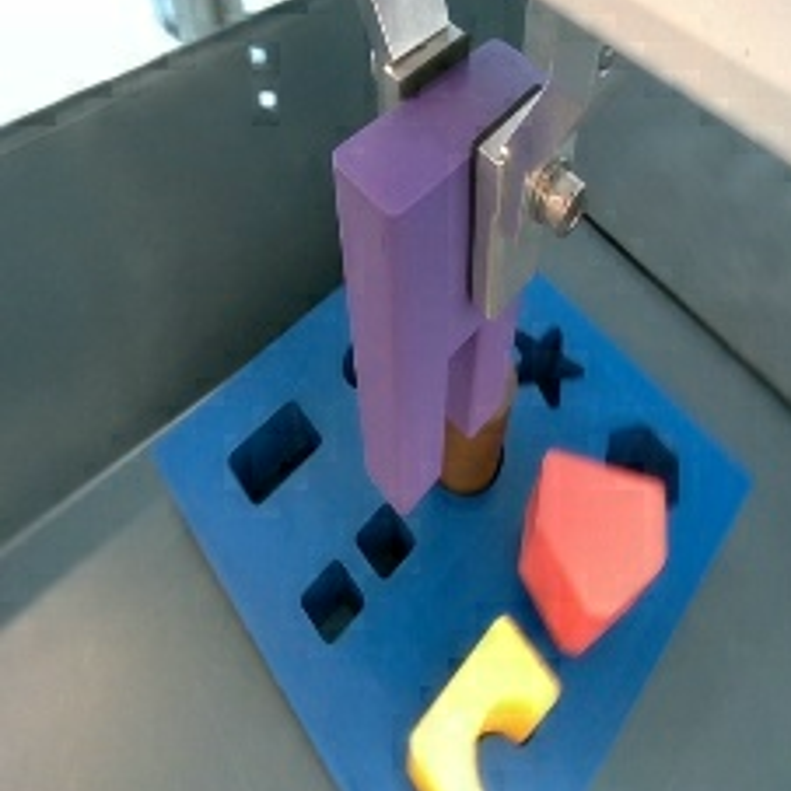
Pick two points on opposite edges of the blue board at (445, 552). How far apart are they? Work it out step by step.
Physical size ≈ 23.1 cm
Endpoints: (284, 689), (650, 379)
Size in the image = √((650 - 284)² + (689 - 379)²) = 480 px
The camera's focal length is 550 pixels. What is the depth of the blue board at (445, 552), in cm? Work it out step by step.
Distance from the camera = focal length · physical size / size in the image = 550 · 23.1 / 480 = 26.5 cm
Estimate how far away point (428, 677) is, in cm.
24.0
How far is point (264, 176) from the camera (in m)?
0.33
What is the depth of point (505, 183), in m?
0.12
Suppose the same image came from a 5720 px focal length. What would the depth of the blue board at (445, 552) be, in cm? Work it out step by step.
Distance from the camera = focal length · physical size / size in the image = 5720 · 23.1 / 480 = 275.3 cm
